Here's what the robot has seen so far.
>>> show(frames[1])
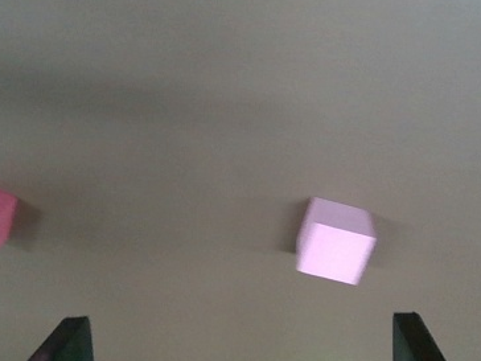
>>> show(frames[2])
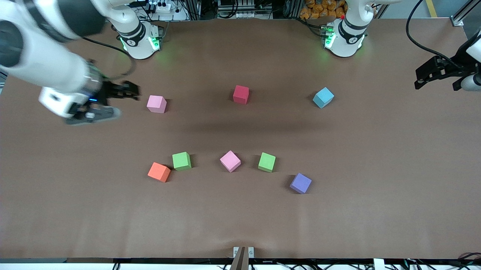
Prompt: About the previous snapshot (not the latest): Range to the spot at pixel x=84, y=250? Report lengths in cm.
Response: Approximately 63.0 cm.

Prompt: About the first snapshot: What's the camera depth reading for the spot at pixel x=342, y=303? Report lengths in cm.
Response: Approximately 62.0 cm.

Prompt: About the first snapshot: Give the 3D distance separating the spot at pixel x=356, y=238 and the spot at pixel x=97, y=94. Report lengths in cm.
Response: Approximately 30.7 cm.

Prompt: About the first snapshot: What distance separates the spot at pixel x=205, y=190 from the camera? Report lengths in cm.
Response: Approximately 57.7 cm.

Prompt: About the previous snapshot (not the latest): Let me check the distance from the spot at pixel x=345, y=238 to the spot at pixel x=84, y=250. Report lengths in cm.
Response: Approximately 31.2 cm.

